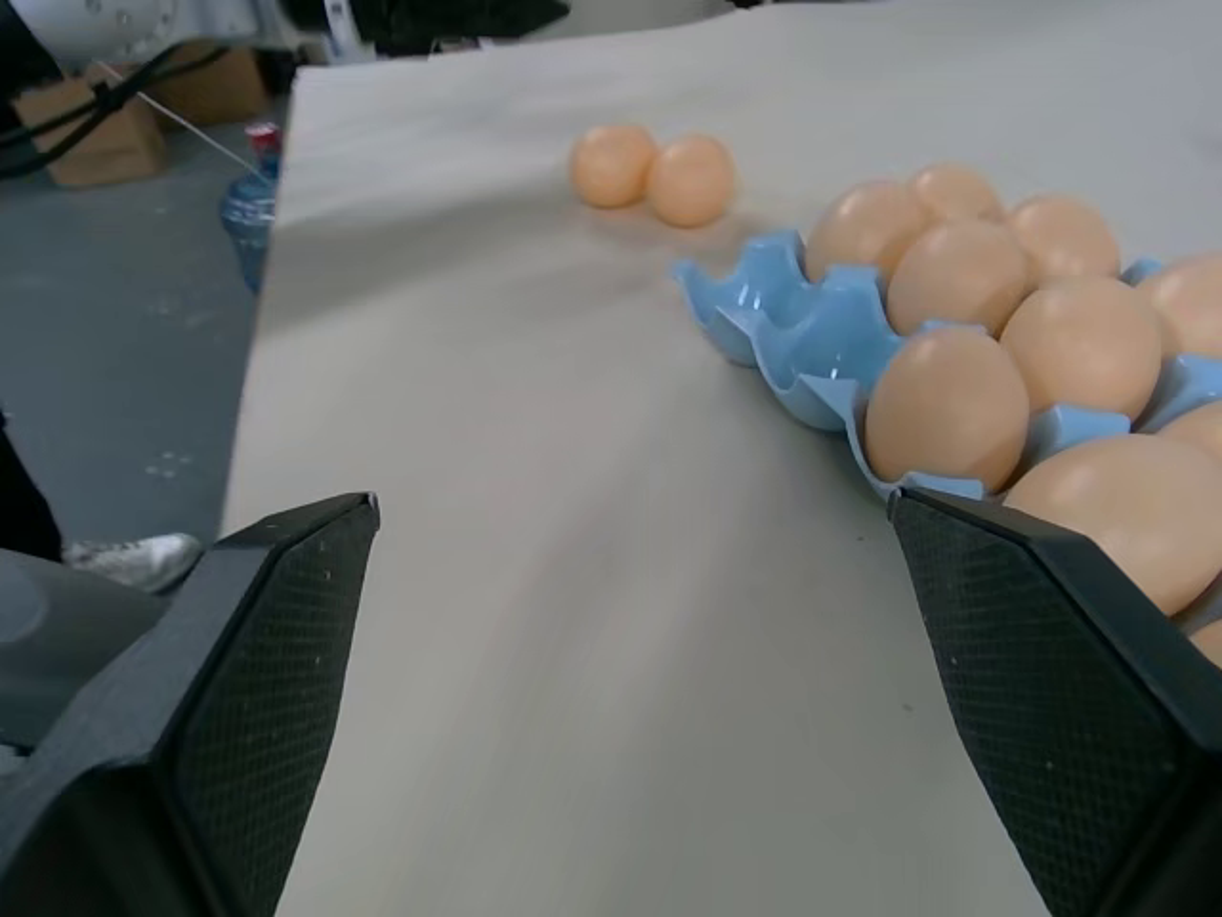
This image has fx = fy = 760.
1. how wide would u say the egg at (948,409) is
~4.0 cm
2. Guess how far the egg at (948,409) is from the lens.
~19.7 cm
